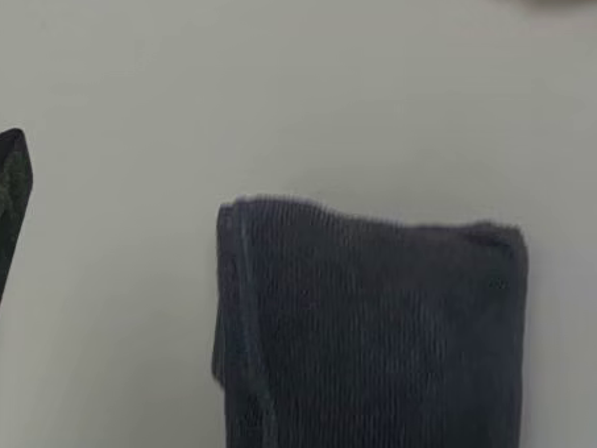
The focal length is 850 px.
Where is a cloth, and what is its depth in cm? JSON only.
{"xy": [372, 388], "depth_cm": 22.7}
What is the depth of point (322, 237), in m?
0.230
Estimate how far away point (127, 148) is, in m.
0.305
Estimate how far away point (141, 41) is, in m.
0.301
